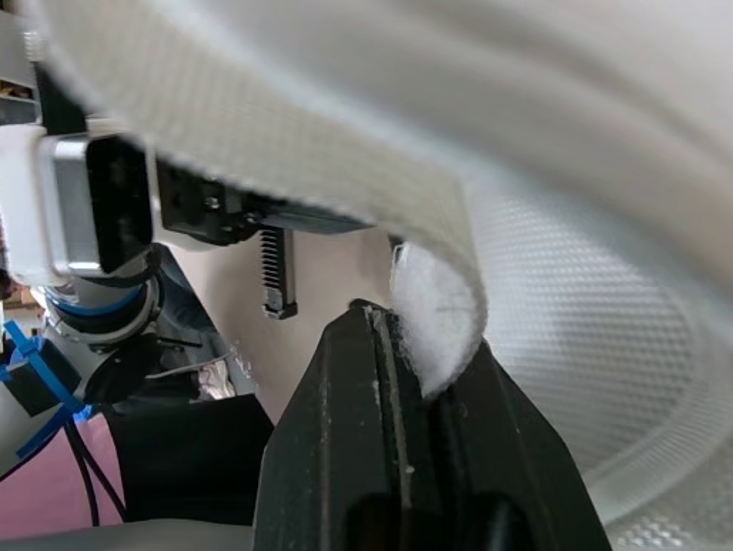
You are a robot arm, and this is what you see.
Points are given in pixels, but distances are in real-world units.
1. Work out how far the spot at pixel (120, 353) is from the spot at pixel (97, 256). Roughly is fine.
23 cm
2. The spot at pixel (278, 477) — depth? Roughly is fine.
6 cm
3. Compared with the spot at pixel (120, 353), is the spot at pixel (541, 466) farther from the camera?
No
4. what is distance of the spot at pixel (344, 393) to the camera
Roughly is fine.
6 cm
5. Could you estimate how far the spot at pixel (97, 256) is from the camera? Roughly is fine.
16 cm
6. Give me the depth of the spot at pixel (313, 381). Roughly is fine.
7 cm
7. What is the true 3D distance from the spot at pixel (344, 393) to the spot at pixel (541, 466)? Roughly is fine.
2 cm
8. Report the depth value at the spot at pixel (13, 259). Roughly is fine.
16 cm
